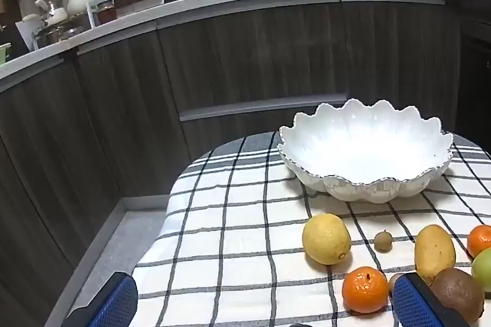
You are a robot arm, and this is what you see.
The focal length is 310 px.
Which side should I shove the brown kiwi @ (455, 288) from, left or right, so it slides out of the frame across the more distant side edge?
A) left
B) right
B)
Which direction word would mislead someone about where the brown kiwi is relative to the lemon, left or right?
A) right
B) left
B)
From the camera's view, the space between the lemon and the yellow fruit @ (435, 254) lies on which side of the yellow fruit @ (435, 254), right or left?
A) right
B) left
B)
